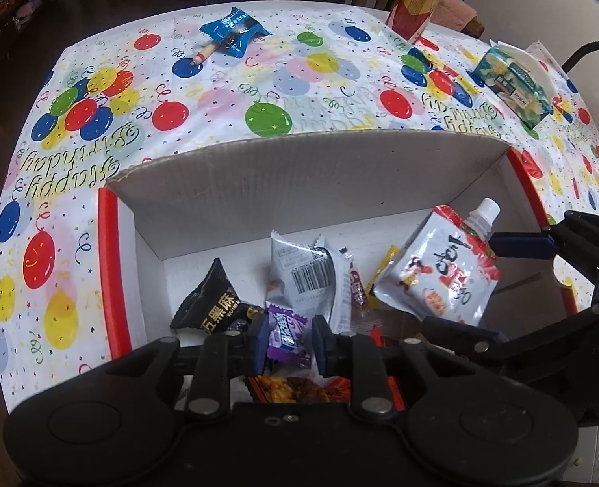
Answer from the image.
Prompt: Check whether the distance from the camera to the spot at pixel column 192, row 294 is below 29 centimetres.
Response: yes

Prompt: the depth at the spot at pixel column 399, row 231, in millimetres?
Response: 255 millimetres

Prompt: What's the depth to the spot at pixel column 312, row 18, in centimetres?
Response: 37.9 centimetres

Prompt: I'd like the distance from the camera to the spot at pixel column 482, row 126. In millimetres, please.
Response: 352 millimetres

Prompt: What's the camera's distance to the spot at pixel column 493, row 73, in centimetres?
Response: 38.3 centimetres

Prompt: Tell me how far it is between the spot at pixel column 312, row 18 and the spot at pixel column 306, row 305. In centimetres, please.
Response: 45.4 centimetres

